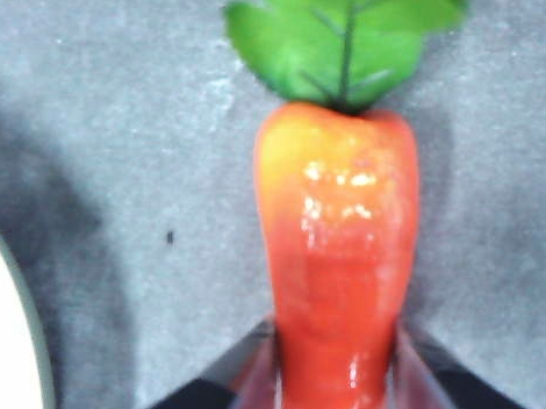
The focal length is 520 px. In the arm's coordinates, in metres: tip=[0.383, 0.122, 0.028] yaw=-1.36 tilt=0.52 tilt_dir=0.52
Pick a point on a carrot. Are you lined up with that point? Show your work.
Carrot: pixel (333, 40)
Where the gripper would land: (336, 330)
Error right in the picture ≈ 0.002 m
Error up in the picture ≈ 0.069 m
Picture right, in the arm's axes = (cos(yaw), sin(yaw)) = (cos(-1.36), sin(-1.36)) = (0.209, -0.978)
Picture up, in the arm's axes = (-sin(yaw), cos(yaw)) = (0.978, 0.209)
Move = error right · picture right + error up · picture up = 0.002 · (0.209, -0.978) + 0.069 · (0.978, 0.209) = (0.068, 0.012) m
Target = tip + move = (0.383, 0.122) + (0.068, 0.012) = (0.451, 0.134) m
Distance to move = √(0.068² + 0.012²) = 0.069 m
Lined up (within 0.02 m)? 0.069 ≥ 0.02, so no
